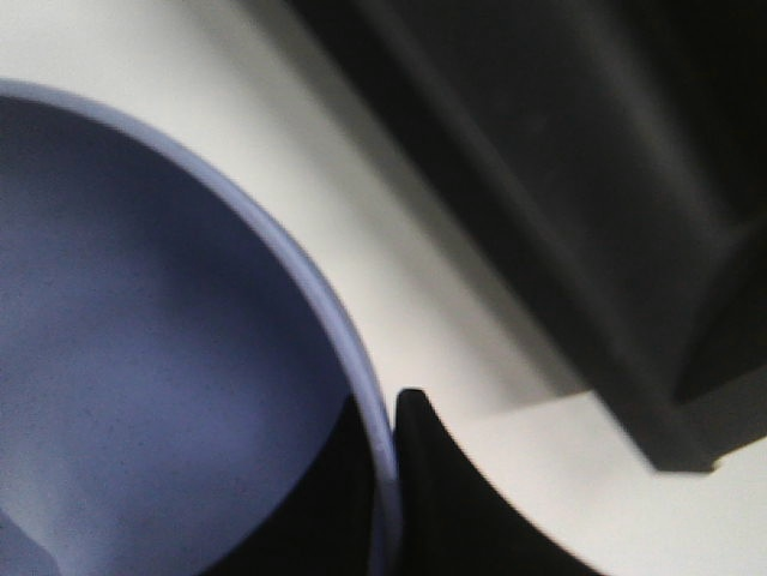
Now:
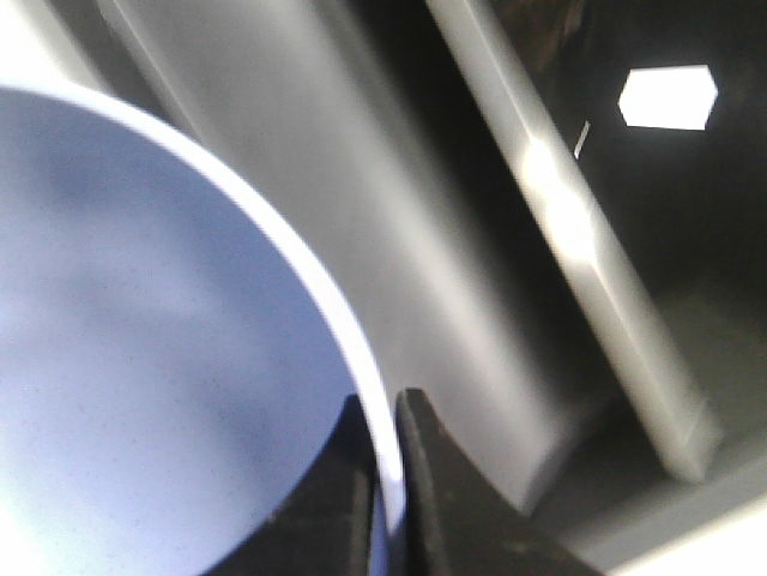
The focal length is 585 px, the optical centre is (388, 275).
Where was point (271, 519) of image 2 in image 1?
on the gripper
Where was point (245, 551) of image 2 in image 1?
on the gripper
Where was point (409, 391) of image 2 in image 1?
on the gripper
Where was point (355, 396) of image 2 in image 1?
on the gripper
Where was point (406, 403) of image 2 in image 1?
on the gripper
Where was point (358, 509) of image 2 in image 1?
on the gripper
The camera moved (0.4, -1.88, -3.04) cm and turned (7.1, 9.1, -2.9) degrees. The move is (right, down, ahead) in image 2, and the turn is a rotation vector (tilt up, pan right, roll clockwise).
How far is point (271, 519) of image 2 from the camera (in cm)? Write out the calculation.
Same point in image 1: it moves with the camera, so can't triangulate
Estimated depth ≈ 7.3 cm
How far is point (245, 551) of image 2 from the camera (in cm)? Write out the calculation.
Same point in image 1: it moves with the camera, so can't triangulate
Estimated depth ≈ 6.6 cm
